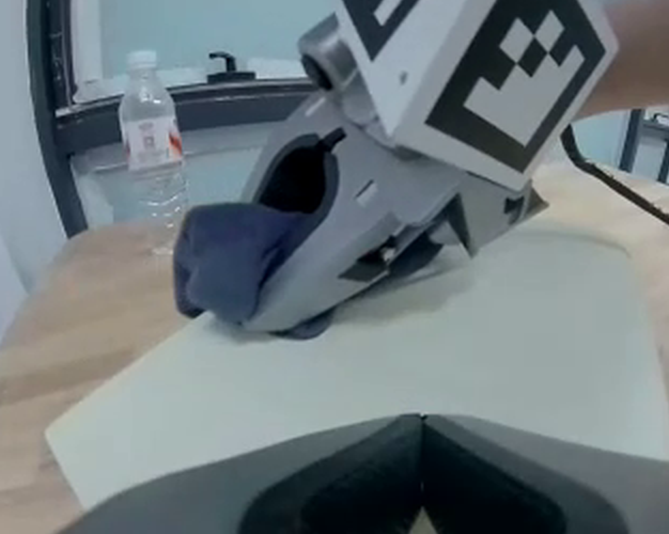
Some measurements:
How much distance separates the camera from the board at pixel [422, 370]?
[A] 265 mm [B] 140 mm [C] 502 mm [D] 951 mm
B
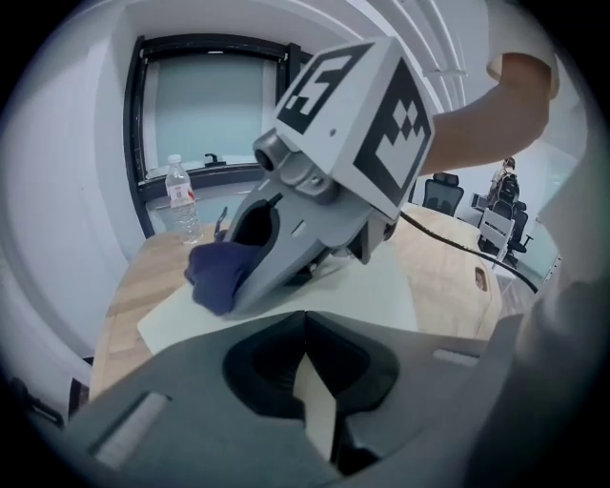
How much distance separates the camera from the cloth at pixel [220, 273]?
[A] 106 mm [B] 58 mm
A
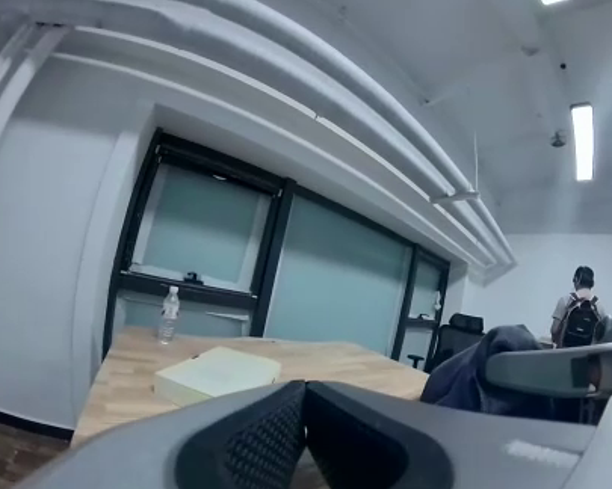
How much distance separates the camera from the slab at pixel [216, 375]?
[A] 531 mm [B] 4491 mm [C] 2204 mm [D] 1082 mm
A
